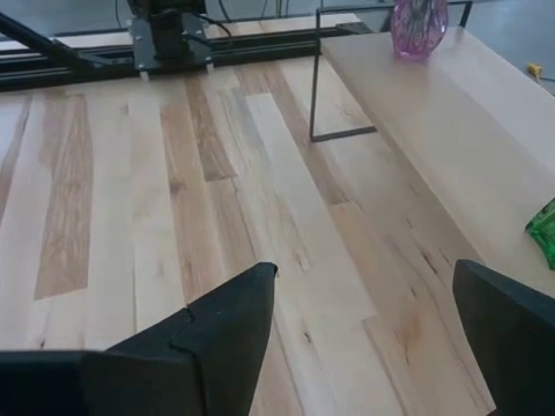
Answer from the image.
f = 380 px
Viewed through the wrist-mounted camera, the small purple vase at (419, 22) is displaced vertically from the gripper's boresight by 0.102 m up.
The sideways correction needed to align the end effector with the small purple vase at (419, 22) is 0.081 m to the right.
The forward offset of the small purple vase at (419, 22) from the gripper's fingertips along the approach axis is 0.333 m.
